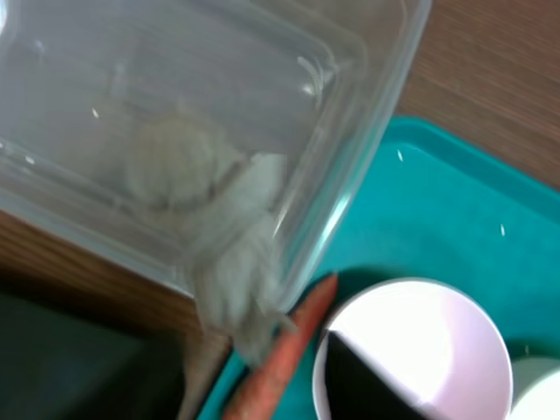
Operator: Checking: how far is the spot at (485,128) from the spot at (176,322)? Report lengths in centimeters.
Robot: 27 centimeters
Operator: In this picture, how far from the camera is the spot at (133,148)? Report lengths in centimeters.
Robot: 26 centimeters
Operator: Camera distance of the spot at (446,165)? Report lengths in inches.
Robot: 11 inches
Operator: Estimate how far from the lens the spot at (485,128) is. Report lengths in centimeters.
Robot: 29 centimeters
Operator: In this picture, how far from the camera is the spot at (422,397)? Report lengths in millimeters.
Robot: 274 millimeters
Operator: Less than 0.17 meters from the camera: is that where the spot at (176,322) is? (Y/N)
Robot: N
